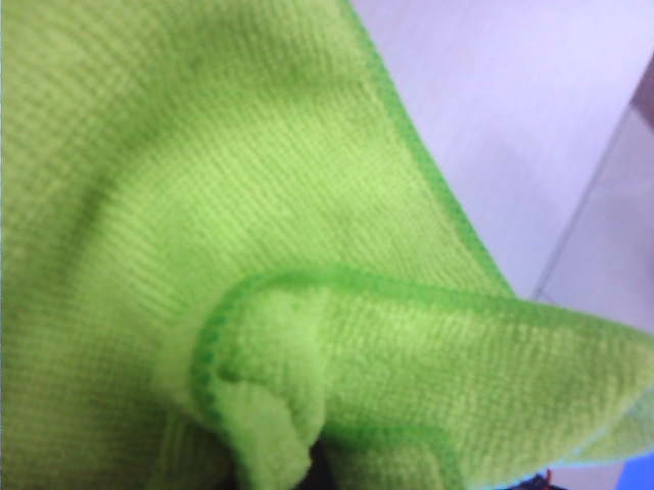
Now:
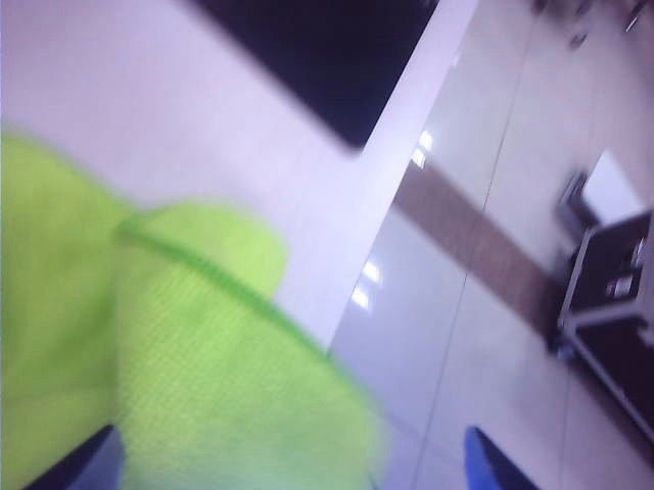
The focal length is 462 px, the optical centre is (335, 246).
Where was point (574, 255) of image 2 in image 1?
out of view
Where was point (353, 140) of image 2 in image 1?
out of view
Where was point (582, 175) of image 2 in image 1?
out of view
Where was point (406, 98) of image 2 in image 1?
out of view
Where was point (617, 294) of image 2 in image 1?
out of view
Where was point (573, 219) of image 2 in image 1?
out of view
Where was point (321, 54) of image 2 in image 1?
out of view
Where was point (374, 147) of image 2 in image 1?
out of view
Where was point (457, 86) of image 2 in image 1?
out of view
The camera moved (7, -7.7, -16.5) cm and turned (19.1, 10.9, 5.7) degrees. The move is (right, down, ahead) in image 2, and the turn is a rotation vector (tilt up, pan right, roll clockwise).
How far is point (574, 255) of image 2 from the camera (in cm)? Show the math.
In image 1: out of view, so can't triangulate
Estimated depth ≈ 214.2 cm
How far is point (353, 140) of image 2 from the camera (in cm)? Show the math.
In image 1: out of view, so can't triangulate
Estimated depth ≈ 41.7 cm
